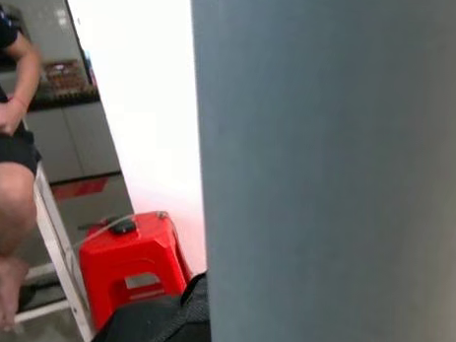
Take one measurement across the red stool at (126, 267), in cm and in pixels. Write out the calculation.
Actual span ≈ 25.8 cm
Endpoints: (86, 286), (179, 244)
Apparent span = √((179 - 86)² + (286 - 244)²) = 102 px
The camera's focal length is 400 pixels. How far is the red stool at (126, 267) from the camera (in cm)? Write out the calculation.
Depth = focal length · actual span / apparent span = 400 · 25.8 / 102 = 101.2 cm
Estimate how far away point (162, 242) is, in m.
1.00
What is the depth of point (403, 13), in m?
0.04
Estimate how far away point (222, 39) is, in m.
0.05
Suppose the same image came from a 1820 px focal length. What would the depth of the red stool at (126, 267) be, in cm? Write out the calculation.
Depth = focal length · actual span / apparent span = 1820 · 25.8 / 102 = 460.4 cm
